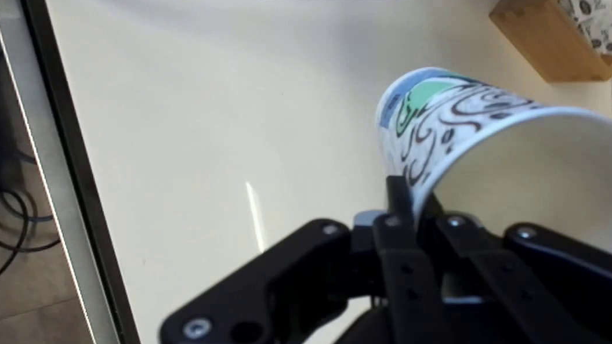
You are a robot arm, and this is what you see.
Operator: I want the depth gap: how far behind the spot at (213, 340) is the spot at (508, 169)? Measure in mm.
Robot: 108 mm
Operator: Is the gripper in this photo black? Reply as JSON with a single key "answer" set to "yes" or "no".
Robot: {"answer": "yes"}
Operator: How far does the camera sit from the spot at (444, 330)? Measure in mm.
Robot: 76 mm
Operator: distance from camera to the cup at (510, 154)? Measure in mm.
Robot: 189 mm
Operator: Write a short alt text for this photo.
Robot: Black robot gripper at a patterned paper cup
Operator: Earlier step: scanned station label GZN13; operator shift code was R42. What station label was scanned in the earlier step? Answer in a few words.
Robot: GZN13
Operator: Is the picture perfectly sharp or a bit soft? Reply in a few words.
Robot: A bit soft and blurry
